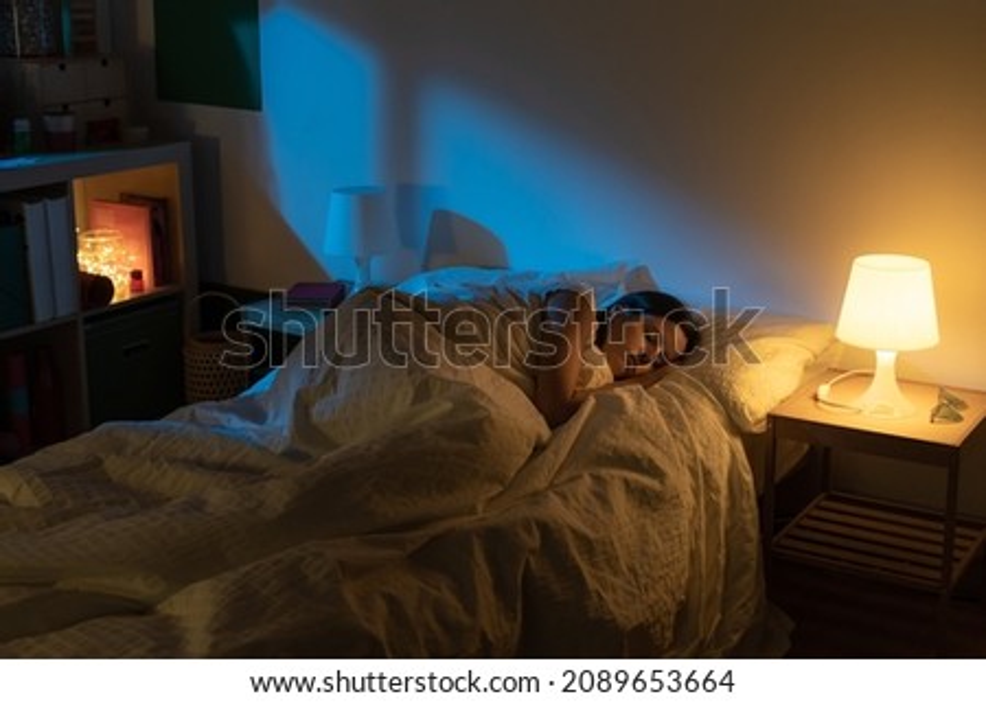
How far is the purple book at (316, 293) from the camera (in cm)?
382.2
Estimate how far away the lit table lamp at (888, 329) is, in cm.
283.2
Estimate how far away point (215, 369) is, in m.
4.04
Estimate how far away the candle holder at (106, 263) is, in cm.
406.2
